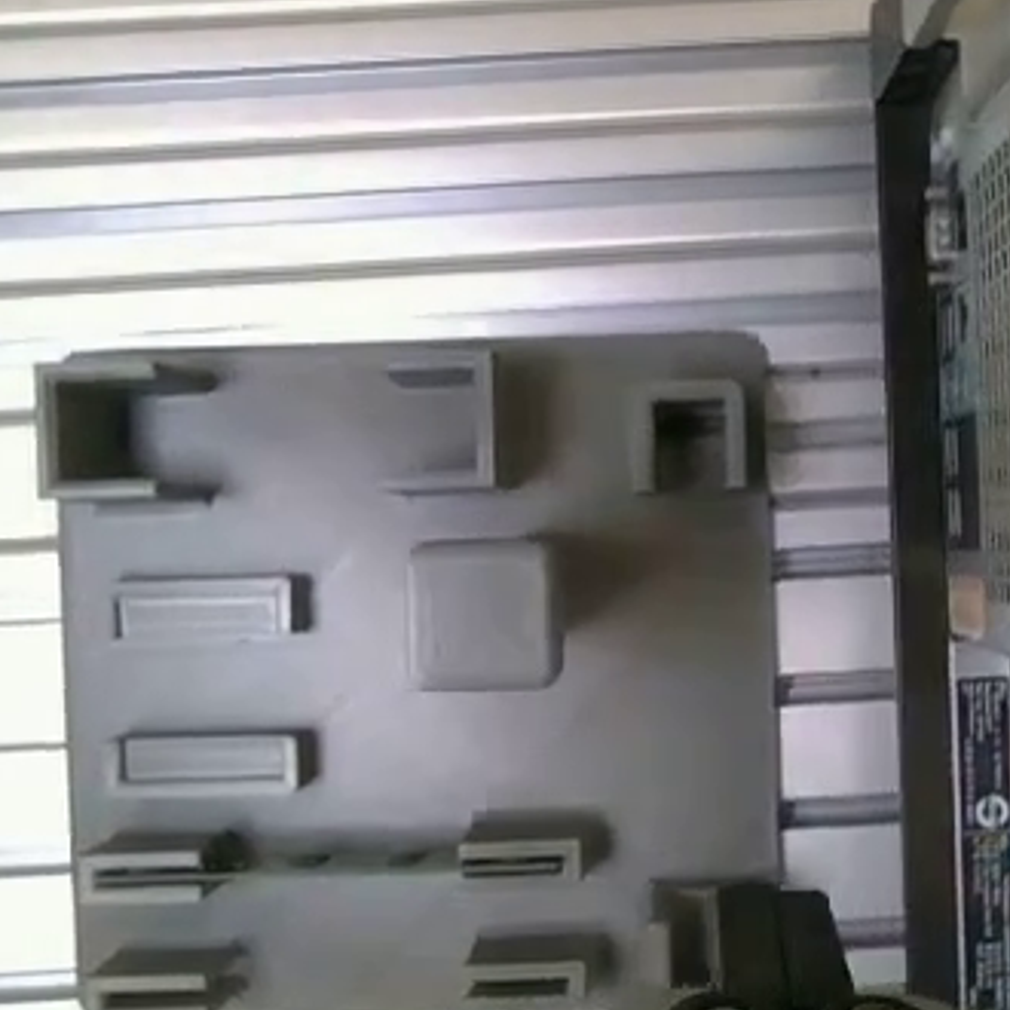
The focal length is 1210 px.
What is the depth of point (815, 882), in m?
0.380
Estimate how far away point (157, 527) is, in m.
0.366
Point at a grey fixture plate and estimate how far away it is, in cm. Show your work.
Pixel: (292, 524)
Endpoints: (66, 689), (776, 670)
Size in pixels = √((776 - 66)² + (689 - 670)²) = 710 px
Real size ≈ 21.8 cm
Distance from the camera = focal length × real size / size in pixels = 1210 × 21.8 / 710 = 37.2 cm
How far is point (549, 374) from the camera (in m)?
0.368
